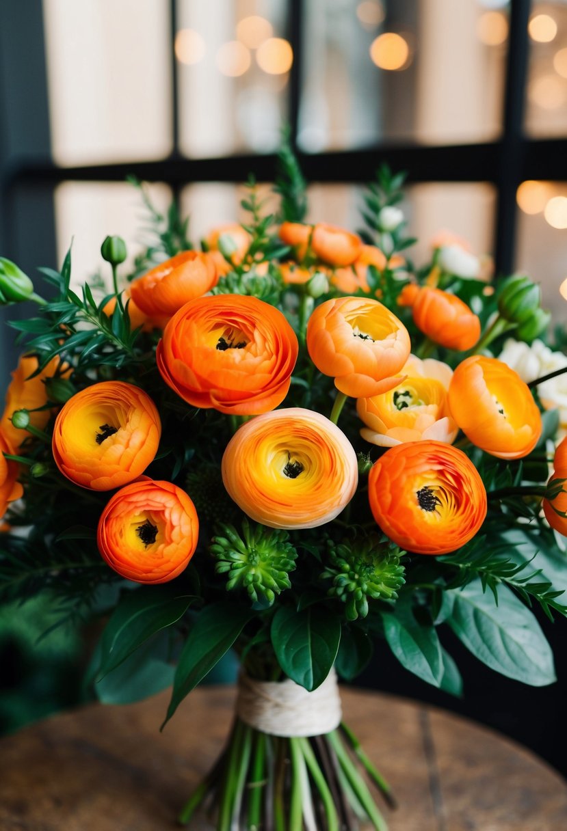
How wide is the orange ranunculus flower near x=228, y=354, for grasping purposes? Answer in a sentence.
The real-world width of the orange ranunculus flower near x=228, y=354 is close to 2.2 inches.
distance from camera to the green leaf near x=205, y=646? Tell me briefly.
The depth of the green leaf near x=205, y=646 is 21.1 inches.
how long is the thing, the white ribbon wrap near x=289, y=706
Answer in a sentence.
Measured along its longest side, the white ribbon wrap near x=289, y=706 is about 2.2 inches.
Determine the physical width of the yellow and white ranunculus flower near x=290, y=469. Answer in a sentence.
The estimated width of the yellow and white ranunculus flower near x=290, y=469 is 2.2 inches.
What's the z-distance of the white ribbon wrap near x=289, y=706 from the camera? Answer in a sentence.
In camera coordinates, the white ribbon wrap near x=289, y=706 has a depth of 24.1 inches.
What is the depth value of the yellow and white ranunculus flower near x=290, y=469? Answer in a sentence.
From where the picture was taken, the yellow and white ranunculus flower near x=290, y=469 is about 19.9 inches away.
